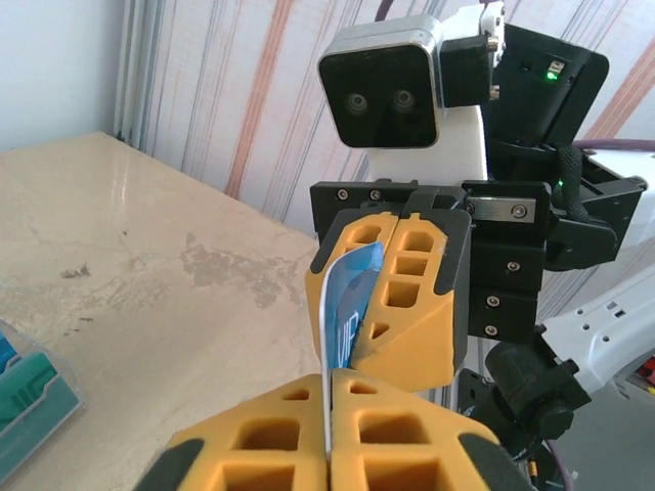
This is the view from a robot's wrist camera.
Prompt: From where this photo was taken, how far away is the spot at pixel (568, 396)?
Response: 37.2 centimeters

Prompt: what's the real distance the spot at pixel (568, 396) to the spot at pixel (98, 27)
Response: 90.8 centimeters

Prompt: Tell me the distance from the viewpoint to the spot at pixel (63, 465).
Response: 30.0 centimeters

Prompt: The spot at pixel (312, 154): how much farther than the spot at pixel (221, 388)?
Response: 32.5 centimeters

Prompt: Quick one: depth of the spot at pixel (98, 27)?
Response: 72.1 centimeters

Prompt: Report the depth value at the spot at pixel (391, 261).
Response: 13.7 centimeters

